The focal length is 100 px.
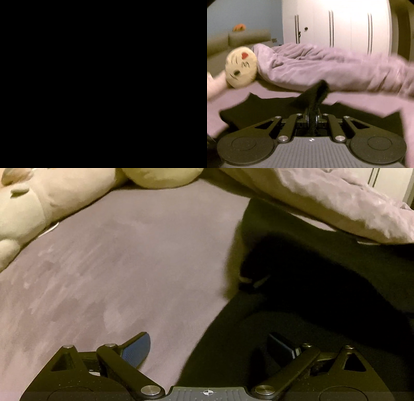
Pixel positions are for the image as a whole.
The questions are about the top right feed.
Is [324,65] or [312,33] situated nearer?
[324,65]

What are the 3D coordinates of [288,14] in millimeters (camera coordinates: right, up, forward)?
(-578, 1807, 1864)

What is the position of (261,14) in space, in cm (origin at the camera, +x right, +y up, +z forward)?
(-102.1, 147.8, 132.5)

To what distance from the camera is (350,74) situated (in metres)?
0.419

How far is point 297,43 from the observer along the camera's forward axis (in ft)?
6.967

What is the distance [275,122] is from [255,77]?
67.2 centimetres

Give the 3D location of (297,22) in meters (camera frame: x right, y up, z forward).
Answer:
(-0.330, 1.529, 1.901)

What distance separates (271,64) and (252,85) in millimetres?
213

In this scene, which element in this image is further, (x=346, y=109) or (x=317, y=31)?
(x=317, y=31)

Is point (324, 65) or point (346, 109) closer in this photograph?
point (346, 109)

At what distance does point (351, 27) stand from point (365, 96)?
1.795 meters

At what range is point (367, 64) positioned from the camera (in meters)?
0.435

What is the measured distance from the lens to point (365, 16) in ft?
4.339

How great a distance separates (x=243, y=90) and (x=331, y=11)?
2.102 metres

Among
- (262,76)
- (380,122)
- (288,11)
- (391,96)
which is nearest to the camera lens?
(380,122)

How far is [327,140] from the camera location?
0.055 meters

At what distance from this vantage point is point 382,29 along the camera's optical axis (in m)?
1.285

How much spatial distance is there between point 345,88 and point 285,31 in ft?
7.708

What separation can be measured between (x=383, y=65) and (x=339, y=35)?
5.372 ft

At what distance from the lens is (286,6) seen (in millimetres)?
1755

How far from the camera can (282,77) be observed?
465mm

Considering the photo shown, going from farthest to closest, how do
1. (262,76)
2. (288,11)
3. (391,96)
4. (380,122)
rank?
(288,11) → (262,76) → (391,96) → (380,122)

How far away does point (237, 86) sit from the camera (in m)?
0.529
